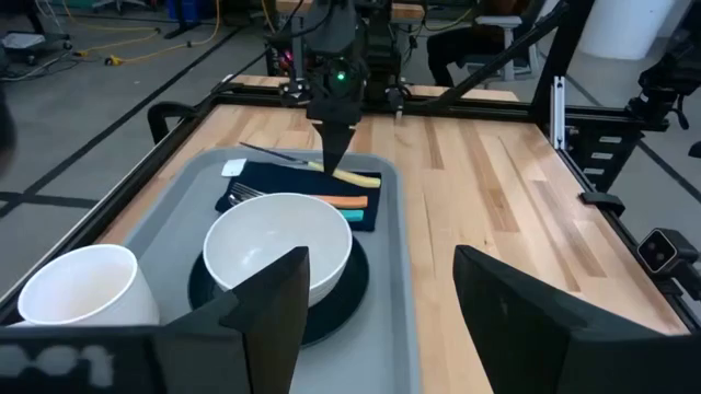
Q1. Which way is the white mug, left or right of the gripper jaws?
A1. left

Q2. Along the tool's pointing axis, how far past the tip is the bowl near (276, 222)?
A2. roughly 29.6 cm

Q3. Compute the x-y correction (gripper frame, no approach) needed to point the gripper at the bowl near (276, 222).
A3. left by 10.3 cm and down by 11.5 cm

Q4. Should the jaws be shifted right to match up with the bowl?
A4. no

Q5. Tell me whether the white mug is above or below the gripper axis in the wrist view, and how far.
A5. down by 13.9 cm

